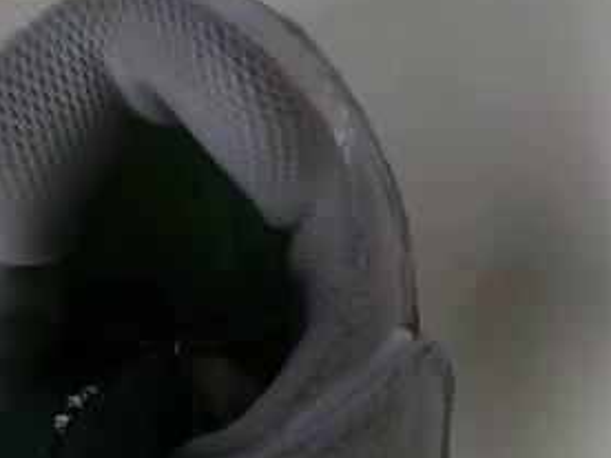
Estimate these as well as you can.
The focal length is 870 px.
- How distant is pixel [12, 425] from pixel [111, 326] in inches? Number only.
= 1.1
- I'm wondering how far pixel [118, 330] is from pixel [60, 277]. I need it in inches. Number only.
= 0.4
- What's the camera depth reading for pixel [60, 277] in inches? Number only.
= 3.8
- Pixel [355, 363] is how far from pixel [36, 368] in inches? Number only.
= 1.4
- Range to pixel [594, 408] in inches? Number only.
= 4.9
- please estimate depth for pixel [118, 330]
I need it in inches. Number only.
= 4.0
